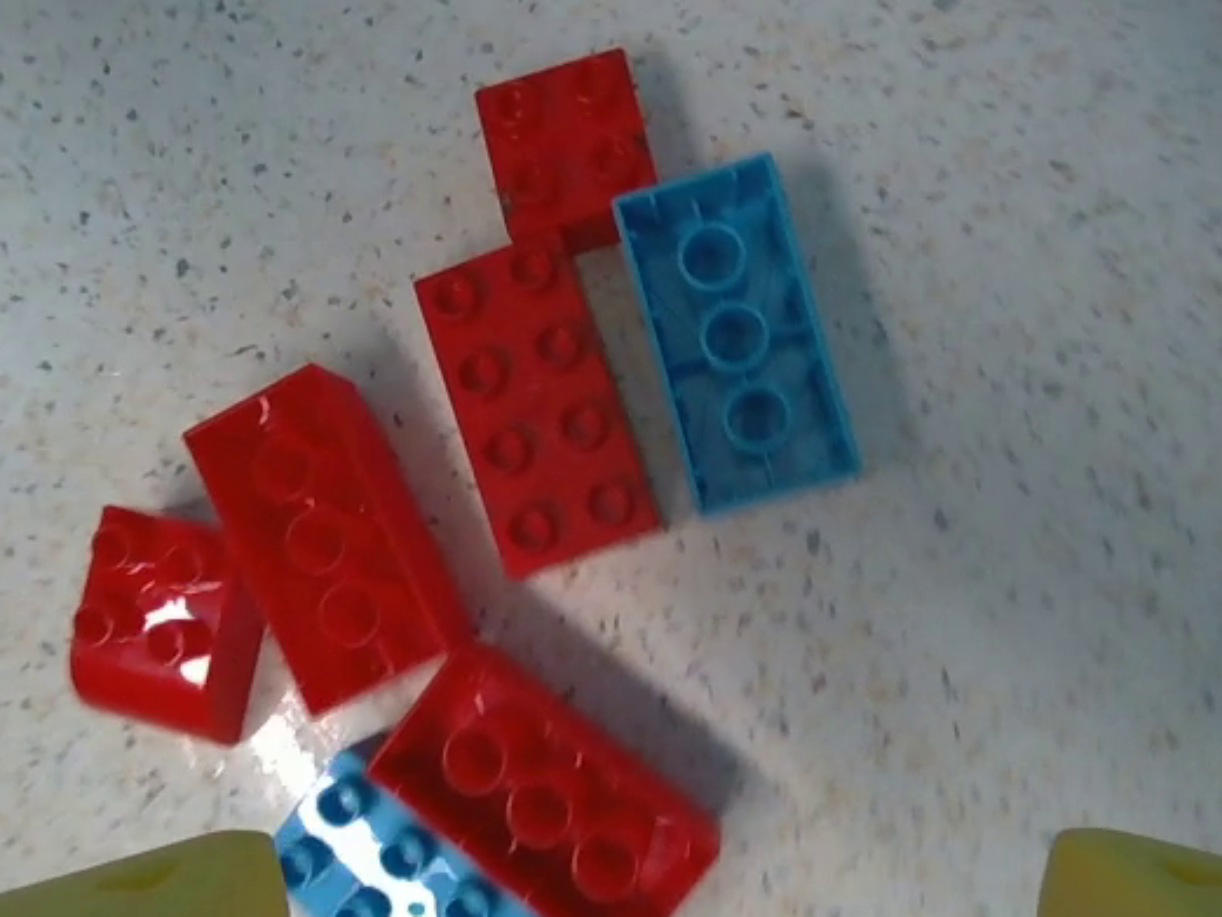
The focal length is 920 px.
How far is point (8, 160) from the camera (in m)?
0.215
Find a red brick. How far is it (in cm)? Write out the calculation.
Position in the image: (550, 807)
Endpoints: (417, 701), (676, 906)
Size in pixels = √((676 − 417)² + (906 − 701)²) = 330 px
Real size ≈ 6.3 cm
Depth = focal length × real size / size in pixels = 920 × 6.3 / 330 = 17.6 cm
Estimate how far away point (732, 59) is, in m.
0.198
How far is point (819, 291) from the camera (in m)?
0.194
